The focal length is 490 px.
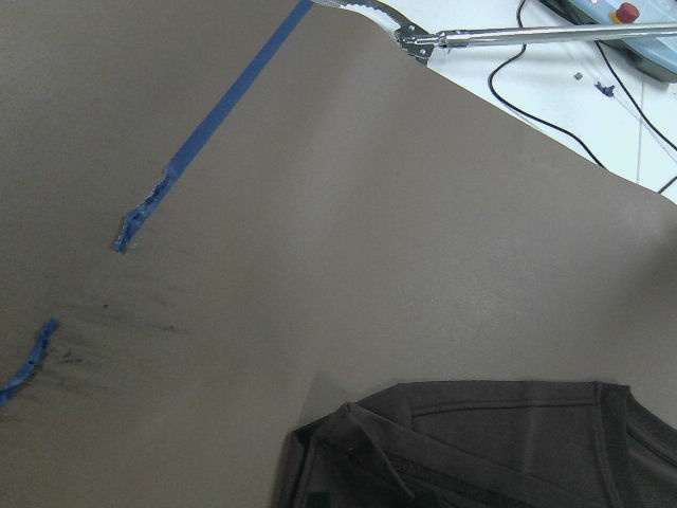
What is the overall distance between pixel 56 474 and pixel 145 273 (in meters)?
0.098

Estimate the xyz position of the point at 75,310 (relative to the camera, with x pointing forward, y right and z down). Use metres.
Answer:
(0.235, -0.126, 0.026)

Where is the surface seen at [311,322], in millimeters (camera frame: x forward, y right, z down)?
(270, -15, 36)

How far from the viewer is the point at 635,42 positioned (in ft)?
2.191

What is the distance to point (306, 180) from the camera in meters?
0.309

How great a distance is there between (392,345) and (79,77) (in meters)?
0.242

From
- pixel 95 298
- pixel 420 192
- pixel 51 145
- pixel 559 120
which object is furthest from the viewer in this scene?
pixel 559 120

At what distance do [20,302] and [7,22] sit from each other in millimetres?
180

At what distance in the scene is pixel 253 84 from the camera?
0.330 metres

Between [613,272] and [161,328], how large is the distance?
0.311m

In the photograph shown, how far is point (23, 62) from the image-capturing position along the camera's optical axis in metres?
0.284

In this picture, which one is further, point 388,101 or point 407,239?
point 388,101

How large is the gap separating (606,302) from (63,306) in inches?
13.28

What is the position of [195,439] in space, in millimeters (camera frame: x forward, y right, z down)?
(228, -67, 85)

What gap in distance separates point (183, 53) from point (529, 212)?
26.4 cm

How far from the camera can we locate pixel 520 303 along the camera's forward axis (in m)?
0.320

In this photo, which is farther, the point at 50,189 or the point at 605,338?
the point at 605,338

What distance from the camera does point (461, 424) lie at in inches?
10.68

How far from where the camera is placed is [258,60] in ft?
1.117

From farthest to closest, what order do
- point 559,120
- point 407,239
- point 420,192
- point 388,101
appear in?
point 559,120
point 388,101
point 420,192
point 407,239

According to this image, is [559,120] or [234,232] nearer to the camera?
[234,232]

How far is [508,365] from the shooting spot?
297 mm

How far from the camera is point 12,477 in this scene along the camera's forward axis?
0.200 meters
